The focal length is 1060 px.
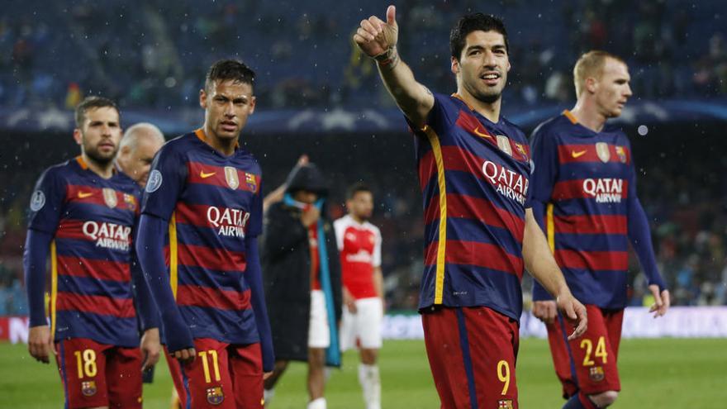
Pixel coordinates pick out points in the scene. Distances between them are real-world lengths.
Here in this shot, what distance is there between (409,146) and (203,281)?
25.6 meters

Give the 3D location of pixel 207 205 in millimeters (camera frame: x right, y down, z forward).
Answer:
(-681, 4, 4641)

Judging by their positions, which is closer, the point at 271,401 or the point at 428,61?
the point at 271,401

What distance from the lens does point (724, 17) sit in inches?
1182

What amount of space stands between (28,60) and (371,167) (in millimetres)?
9989

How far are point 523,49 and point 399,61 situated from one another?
26253 millimetres

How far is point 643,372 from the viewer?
13531 mm

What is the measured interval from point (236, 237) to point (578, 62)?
2741mm

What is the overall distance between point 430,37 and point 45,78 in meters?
10.6

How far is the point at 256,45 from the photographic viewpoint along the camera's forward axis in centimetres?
3164

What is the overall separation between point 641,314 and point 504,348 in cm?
1796

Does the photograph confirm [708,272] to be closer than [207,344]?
No

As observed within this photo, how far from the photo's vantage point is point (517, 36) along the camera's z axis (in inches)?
1181

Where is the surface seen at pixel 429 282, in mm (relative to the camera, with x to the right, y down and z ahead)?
(251, 300, 4059)

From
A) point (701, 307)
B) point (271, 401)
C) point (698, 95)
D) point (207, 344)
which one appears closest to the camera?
point (207, 344)

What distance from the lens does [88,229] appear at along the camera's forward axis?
5816 millimetres

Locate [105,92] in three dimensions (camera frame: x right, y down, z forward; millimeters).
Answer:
(-6976, -3014, 28672)

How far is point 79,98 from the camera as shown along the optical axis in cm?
2812

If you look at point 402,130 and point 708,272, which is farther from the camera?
point 402,130

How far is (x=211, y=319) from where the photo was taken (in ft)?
15.1

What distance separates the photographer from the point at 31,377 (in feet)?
45.5

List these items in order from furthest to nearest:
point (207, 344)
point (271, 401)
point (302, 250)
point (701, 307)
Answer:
point (701, 307) > point (271, 401) > point (302, 250) > point (207, 344)

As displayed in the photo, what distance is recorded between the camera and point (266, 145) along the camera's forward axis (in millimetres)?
30078
